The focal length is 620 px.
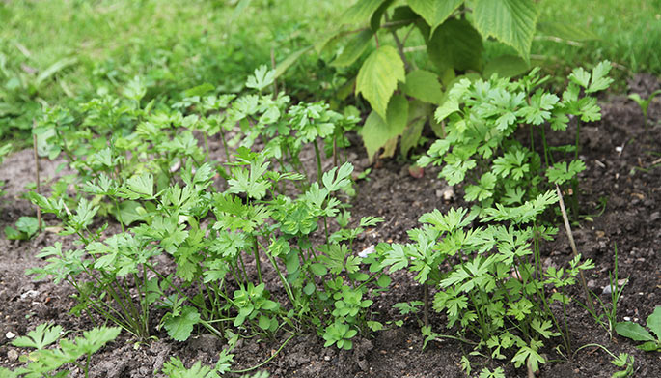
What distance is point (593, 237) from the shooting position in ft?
7.95

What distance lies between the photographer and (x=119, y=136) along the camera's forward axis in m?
2.79

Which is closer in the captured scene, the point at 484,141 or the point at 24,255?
the point at 484,141

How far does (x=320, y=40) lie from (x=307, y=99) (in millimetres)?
519

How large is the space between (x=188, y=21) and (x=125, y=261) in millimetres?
3392

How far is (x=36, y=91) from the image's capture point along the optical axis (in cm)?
401

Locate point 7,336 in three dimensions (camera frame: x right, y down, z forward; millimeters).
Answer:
(-1125, 514, 2164)

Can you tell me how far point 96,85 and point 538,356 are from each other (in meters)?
3.13

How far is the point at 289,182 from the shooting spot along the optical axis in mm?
2971

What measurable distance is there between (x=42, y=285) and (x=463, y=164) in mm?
1668

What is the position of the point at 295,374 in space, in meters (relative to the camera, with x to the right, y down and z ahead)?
(-0.11, 0.59, 1.96)

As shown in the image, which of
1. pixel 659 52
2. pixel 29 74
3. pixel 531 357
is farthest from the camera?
pixel 29 74

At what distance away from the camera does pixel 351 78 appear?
341 centimetres

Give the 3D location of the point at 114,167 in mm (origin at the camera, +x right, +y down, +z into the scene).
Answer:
(-892, -88, 2566)

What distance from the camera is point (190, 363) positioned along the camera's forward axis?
2023mm

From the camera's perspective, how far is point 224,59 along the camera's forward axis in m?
3.79

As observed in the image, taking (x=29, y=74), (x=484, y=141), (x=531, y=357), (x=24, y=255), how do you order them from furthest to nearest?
(x=29, y=74) > (x=24, y=255) > (x=484, y=141) > (x=531, y=357)

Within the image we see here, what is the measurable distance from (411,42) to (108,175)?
206 cm

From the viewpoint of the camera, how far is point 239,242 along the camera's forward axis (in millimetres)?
1840

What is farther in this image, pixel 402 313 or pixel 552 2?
pixel 552 2

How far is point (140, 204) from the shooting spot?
2.86m

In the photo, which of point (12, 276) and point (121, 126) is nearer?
point (12, 276)

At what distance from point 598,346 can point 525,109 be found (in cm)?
79
